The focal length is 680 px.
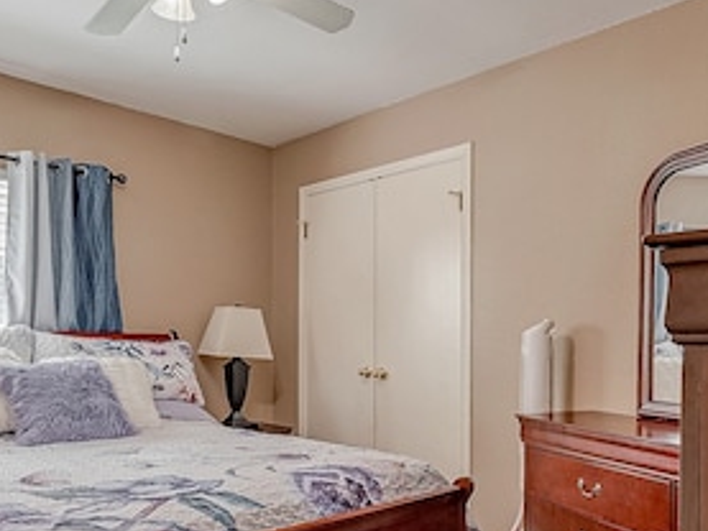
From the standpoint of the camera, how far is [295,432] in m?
4.37

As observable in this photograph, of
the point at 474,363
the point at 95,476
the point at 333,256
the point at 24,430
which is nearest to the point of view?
the point at 95,476

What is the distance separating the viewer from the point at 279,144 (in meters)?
4.72

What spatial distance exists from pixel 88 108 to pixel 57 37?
0.75m

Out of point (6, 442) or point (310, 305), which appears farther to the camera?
point (310, 305)

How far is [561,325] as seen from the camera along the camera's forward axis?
119 inches

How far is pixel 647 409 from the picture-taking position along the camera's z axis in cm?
258

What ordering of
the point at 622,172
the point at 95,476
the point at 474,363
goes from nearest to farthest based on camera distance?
1. the point at 95,476
2. the point at 622,172
3. the point at 474,363

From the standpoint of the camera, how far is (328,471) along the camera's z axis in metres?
2.00

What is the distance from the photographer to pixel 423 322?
12.1ft

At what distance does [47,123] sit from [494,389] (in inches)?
106

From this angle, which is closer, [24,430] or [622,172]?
[24,430]

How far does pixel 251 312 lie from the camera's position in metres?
4.11

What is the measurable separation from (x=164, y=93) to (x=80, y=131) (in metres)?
0.51

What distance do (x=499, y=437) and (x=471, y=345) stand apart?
0.48m

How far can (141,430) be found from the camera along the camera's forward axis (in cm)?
281

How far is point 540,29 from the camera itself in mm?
3025

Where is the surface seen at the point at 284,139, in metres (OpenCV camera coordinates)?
(-0.45, -0.80, 4.62)

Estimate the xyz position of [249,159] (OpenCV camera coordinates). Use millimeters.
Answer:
(-697, -670, 4647)

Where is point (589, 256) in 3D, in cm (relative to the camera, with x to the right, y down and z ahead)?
(102, -2, 295)

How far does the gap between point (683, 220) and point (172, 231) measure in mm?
2809

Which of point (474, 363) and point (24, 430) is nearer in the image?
point (24, 430)

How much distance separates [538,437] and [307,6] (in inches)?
67.6
